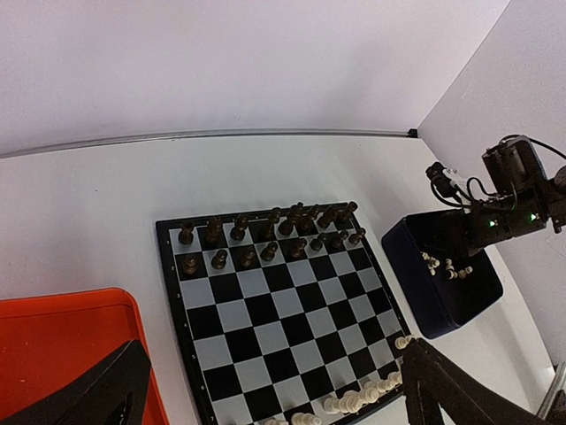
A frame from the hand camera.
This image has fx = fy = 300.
- gripper tip distance to the board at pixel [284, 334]: 226 millimetres
- the dark blue tray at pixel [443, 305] left/right of gripper: Right
- the dark blue tray forward distance from tips along the gripper's axis: 196 millimetres
